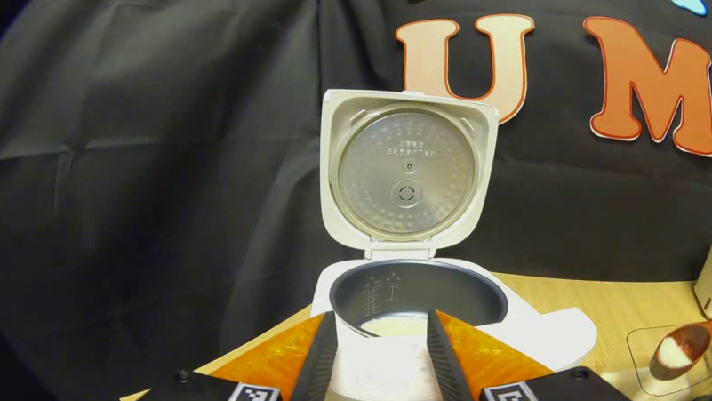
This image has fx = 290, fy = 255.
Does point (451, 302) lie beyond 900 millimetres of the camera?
No
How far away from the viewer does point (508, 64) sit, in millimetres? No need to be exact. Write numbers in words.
Four hundred fifty millimetres
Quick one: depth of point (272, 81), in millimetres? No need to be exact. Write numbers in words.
Six hundred sixty-five millimetres
